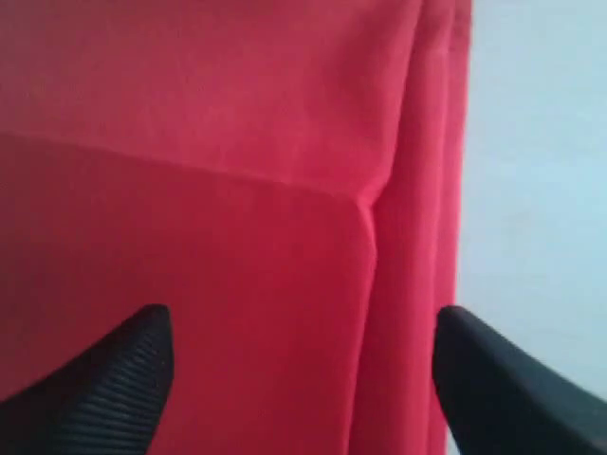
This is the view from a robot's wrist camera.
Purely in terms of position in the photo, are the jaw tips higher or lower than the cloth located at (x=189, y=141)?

Lower.

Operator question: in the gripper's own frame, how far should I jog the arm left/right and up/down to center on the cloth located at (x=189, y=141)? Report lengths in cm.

Left 4.4 cm, up 3.5 cm.

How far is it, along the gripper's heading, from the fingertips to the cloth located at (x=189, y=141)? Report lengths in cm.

7.9 cm.

